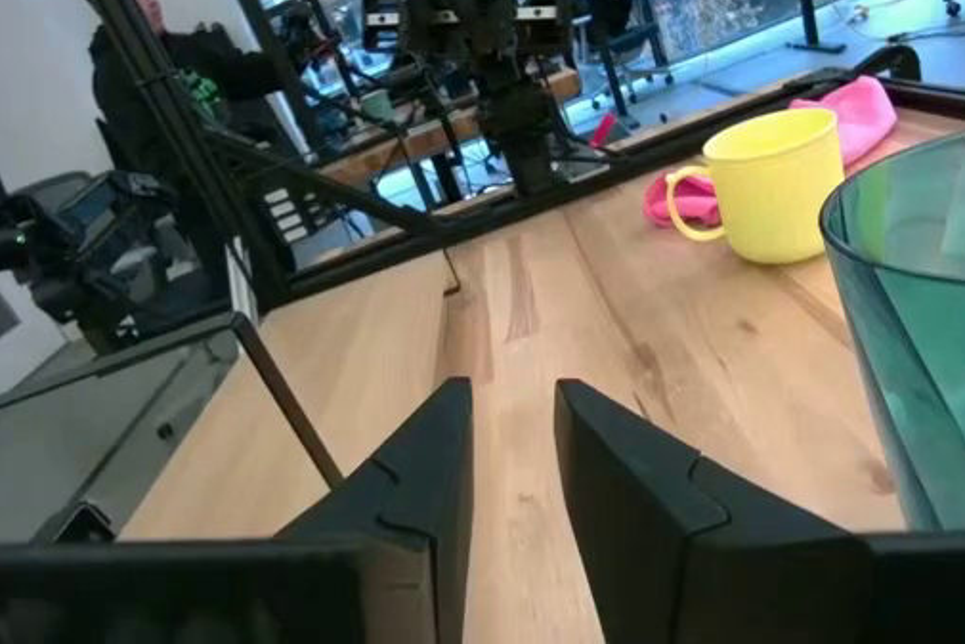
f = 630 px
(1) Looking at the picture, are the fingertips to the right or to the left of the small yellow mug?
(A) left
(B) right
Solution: (A) left
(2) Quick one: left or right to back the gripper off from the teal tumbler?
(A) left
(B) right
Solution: (A) left
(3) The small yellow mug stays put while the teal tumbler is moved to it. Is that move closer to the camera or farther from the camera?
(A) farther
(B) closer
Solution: (A) farther
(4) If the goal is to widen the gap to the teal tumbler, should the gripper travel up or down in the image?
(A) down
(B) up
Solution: (A) down
